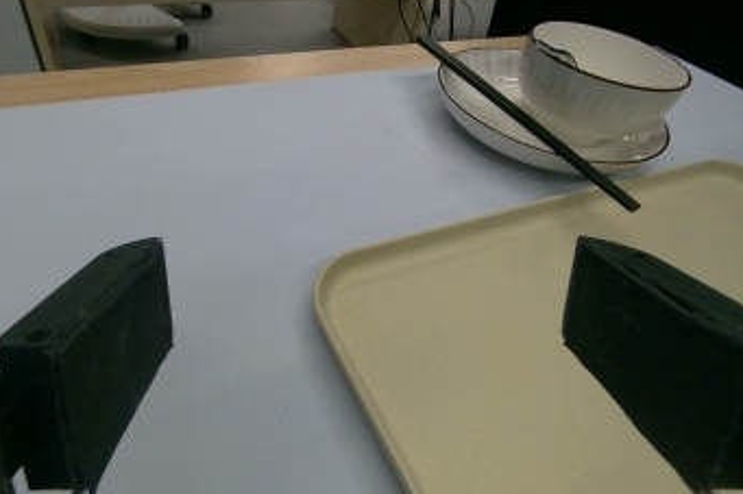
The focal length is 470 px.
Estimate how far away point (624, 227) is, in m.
0.310
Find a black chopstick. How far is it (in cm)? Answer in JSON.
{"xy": [528, 125], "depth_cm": 32.7}
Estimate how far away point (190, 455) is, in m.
0.181
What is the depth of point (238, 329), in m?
0.223
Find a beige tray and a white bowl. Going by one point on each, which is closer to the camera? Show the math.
Beige tray: at (495, 418), depth ≈ 20.3 cm
White bowl: at (602, 83), depth ≈ 30.9 cm
Depths: 20.3 < 30.9
Answer: beige tray
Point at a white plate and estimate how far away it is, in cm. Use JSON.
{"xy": [502, 62], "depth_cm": 43.7}
